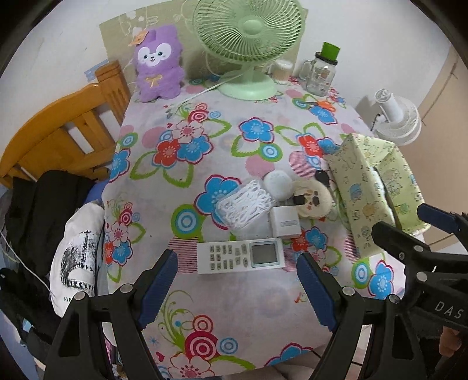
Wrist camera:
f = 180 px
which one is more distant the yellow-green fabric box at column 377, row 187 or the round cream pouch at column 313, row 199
round cream pouch

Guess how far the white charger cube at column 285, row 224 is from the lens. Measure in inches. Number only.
10.0

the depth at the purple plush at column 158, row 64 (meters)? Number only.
0.312

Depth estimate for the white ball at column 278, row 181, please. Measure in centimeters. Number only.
28.5

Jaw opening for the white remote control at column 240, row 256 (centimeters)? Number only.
4.3

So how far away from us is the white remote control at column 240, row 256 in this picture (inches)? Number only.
9.3

